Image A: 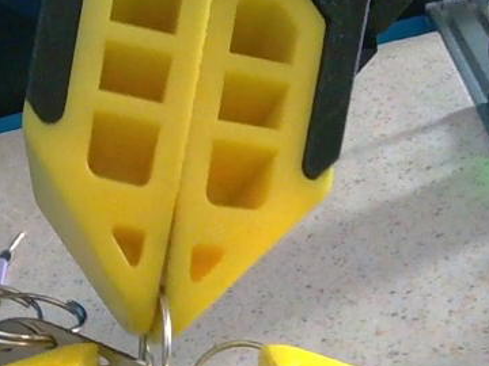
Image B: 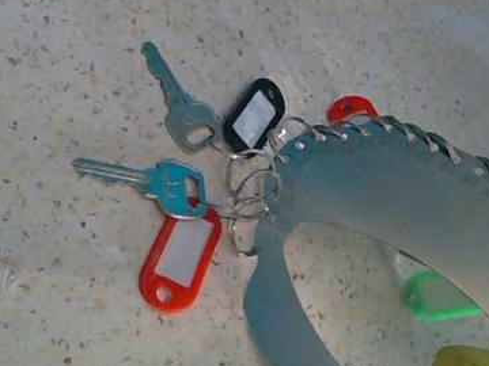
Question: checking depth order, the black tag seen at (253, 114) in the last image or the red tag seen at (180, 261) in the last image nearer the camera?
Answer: red tag

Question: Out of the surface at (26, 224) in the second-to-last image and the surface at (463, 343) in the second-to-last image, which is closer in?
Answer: surface at (463, 343) in the second-to-last image

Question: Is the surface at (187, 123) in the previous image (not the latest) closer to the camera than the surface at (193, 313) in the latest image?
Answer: Yes

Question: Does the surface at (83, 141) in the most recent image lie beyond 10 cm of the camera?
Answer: Yes

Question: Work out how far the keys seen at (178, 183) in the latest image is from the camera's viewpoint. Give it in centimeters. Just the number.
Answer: 21

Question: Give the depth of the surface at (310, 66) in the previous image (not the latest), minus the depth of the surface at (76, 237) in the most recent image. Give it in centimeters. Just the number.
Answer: -9

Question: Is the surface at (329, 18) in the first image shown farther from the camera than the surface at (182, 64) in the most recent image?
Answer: No

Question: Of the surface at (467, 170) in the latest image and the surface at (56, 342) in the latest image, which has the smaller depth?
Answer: surface at (56, 342) in the latest image

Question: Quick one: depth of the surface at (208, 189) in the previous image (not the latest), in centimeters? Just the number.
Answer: 9

